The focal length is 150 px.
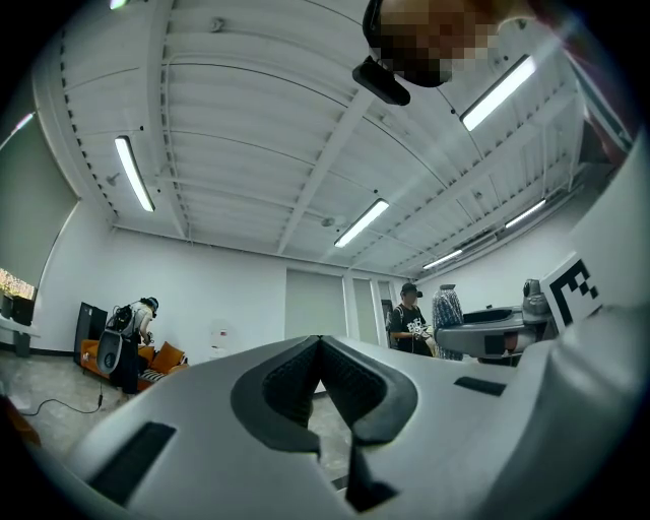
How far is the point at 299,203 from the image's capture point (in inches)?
78.53

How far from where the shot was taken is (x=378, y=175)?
5.652ft

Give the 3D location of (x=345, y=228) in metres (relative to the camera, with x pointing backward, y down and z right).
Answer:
(-2.717, -0.575, 0.422)

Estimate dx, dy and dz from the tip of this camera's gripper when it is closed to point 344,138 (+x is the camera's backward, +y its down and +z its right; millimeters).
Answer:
(-1047, -1140, 193)

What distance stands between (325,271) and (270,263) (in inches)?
51.17

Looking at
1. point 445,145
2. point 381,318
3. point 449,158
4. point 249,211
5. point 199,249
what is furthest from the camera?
point 381,318

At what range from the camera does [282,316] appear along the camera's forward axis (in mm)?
2733

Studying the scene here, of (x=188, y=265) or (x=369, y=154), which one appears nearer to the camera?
(x=369, y=154)

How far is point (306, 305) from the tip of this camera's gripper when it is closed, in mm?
3146

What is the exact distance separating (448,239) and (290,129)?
3.991 m

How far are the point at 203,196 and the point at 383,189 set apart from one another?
8.339 ft

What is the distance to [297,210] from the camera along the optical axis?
2.070 metres

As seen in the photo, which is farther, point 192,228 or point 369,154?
point 192,228

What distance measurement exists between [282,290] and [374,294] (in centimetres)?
255.9

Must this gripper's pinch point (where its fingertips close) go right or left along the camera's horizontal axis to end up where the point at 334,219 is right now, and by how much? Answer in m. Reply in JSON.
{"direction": "right", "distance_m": 0.154}

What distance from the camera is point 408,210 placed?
231.8 cm

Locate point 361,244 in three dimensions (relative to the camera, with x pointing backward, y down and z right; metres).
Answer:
(-3.264, -0.338, 0.839)

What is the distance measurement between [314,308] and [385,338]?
217.3cm

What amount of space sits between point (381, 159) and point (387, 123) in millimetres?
434

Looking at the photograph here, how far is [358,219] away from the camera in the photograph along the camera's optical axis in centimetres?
206.1

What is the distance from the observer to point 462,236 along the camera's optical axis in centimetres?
283.8

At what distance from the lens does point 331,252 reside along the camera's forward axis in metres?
3.504

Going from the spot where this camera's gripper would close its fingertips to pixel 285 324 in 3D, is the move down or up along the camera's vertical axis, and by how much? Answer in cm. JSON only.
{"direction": "down", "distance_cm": 117.1}

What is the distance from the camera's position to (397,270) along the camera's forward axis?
4.404 meters

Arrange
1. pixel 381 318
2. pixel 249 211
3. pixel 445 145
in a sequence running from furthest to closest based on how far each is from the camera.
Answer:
pixel 381 318
pixel 249 211
pixel 445 145

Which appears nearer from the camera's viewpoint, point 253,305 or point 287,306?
point 253,305

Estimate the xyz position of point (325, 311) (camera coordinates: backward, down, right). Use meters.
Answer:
(-3.259, 1.130, 0.068)
